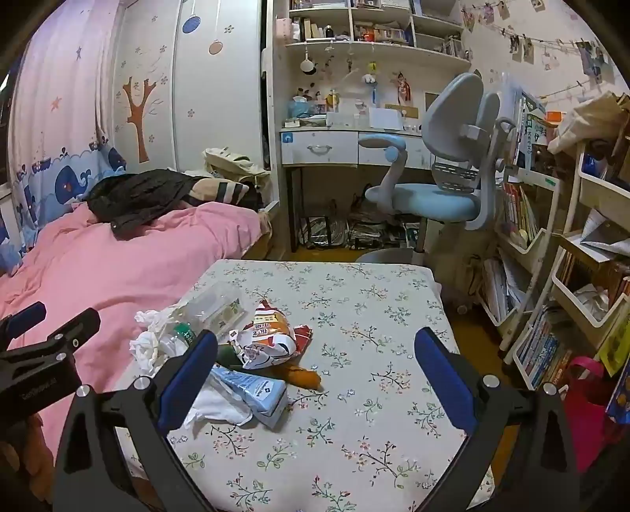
checking depth order, the point at [454, 164] or the point at [386, 123] nearer the camera? point at [454, 164]
What's the distance to the point at [191, 89] from the camera position? Measure in cm. 98.4
For the log: distance between the point at [202, 165] and the point at [338, 277]? Measure in cm. 114.0
Report the depth value at the point at [338, 277]. Measure in cm. 50.0
Is it the case that the point at [432, 442] lies farther from the camera than the point at [488, 182]? No.
Distance of the point at [202, 165] from the lens? Measure in cm. 119.2
